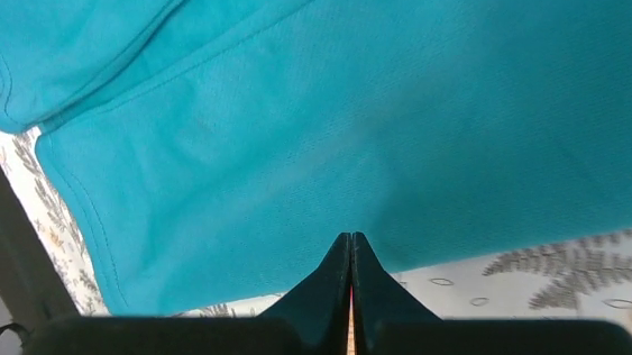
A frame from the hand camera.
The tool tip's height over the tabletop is 0.9 inches.
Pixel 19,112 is 0.9 inches above the tabletop.
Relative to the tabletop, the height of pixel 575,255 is 0.0 inches.
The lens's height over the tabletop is 5.4 inches.
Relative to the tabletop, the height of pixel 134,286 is 0.6 inches.
